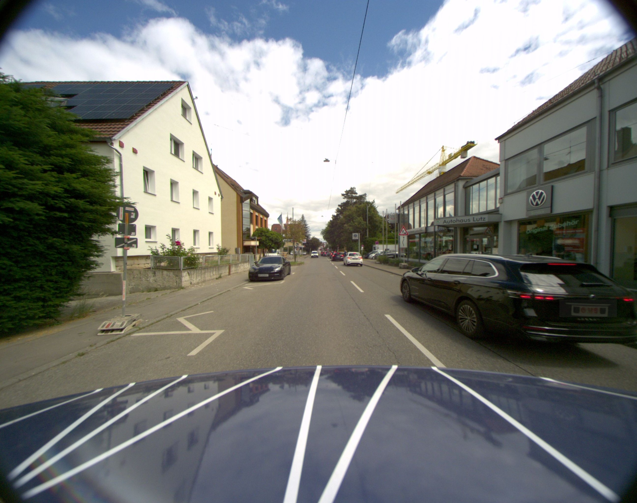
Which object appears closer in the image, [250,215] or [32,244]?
[32,244]

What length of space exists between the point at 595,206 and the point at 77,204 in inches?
597

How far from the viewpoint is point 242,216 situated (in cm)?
2497

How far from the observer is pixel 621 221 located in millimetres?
7740

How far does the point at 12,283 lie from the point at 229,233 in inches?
853

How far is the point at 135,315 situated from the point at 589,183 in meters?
15.7

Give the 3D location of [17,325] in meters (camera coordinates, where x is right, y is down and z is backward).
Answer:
(-5.56, 1.31, -4.11)

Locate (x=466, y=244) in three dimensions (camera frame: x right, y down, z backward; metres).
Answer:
(10.44, -0.68, -15.89)

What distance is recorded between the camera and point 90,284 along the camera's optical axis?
5.44 meters

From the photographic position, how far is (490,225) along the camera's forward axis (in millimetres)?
17933

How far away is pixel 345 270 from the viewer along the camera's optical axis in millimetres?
16625

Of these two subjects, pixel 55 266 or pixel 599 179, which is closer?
pixel 55 266

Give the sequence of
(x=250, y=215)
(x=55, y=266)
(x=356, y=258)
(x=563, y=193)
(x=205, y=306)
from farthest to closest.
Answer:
(x=250, y=215) > (x=356, y=258) > (x=563, y=193) > (x=205, y=306) > (x=55, y=266)

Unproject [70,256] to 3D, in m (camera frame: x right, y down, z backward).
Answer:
(-4.91, 0.05, -4.41)

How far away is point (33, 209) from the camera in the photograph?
382 cm

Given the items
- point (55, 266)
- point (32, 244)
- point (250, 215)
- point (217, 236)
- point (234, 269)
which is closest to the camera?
point (32, 244)

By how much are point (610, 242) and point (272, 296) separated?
12.2 metres

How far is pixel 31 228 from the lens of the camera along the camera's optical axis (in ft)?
12.7

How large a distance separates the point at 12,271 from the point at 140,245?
748 cm

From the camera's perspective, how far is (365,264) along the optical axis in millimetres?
22947

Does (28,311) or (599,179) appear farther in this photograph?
(599,179)

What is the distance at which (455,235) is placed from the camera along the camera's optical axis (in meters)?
16.3

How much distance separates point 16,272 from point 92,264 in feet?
4.95
